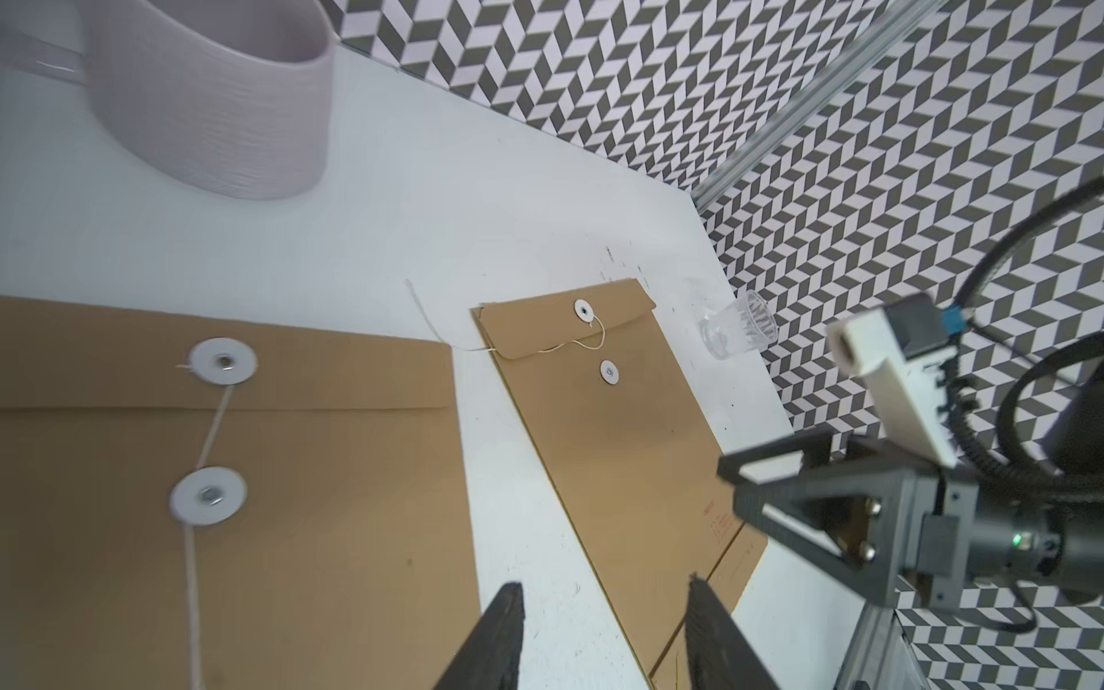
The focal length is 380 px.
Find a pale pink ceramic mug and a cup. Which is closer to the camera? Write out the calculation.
Pale pink ceramic mug: pixel (209, 77), depth ≈ 18.0 cm
Cup: pixel (742, 329), depth ≈ 52.6 cm
Compare the depths: 18.0 < 52.6
Closer: pale pink ceramic mug
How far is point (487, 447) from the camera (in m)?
0.284
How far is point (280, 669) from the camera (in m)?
0.177
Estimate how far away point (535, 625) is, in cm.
25.8
